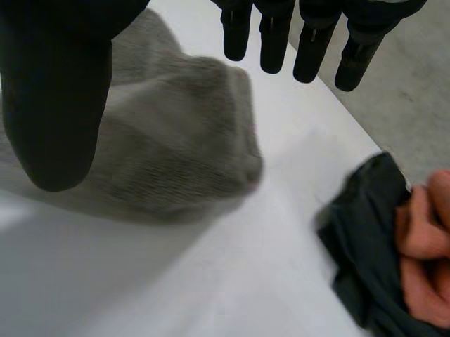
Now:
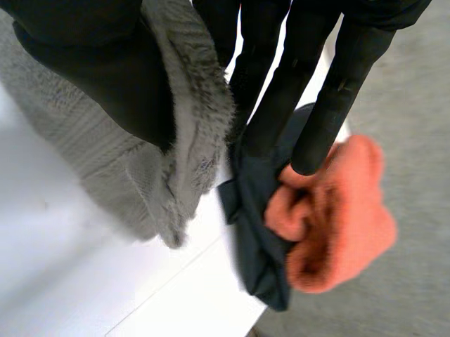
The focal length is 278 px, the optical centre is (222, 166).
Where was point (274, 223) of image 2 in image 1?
[423, 311]
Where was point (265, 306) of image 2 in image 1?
out of view
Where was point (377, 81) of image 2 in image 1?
[405, 111]
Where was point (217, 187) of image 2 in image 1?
[332, 285]
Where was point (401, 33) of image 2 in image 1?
[411, 62]
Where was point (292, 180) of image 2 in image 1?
[420, 251]
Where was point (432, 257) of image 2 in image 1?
out of view
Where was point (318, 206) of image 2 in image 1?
out of view
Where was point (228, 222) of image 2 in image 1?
[361, 326]
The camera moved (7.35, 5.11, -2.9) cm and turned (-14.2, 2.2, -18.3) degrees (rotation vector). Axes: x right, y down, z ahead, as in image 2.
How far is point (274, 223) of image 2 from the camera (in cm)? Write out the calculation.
In image 1: (423, 311)
Lens distortion: small
Without the rotation = (423, 311) rotated by (14.2, -2.2, 18.3) degrees = (349, 276)
Shift in x = 349 - 274 = 75 px
Pixels from centre = 349 - 222 = 127 px
Depth = (focal length · move right - pixels from centre · move ahead) / shift = (278 · 7.35 - 127 · (-2.9)) / 75 = (2043.3 - (-368.3)) / 75 = 2411.6 / 75 = 32.2 cm
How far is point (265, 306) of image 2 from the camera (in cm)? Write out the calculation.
In image 1: out of view, so can't triangulate
Depth ≈ 37.4 cm
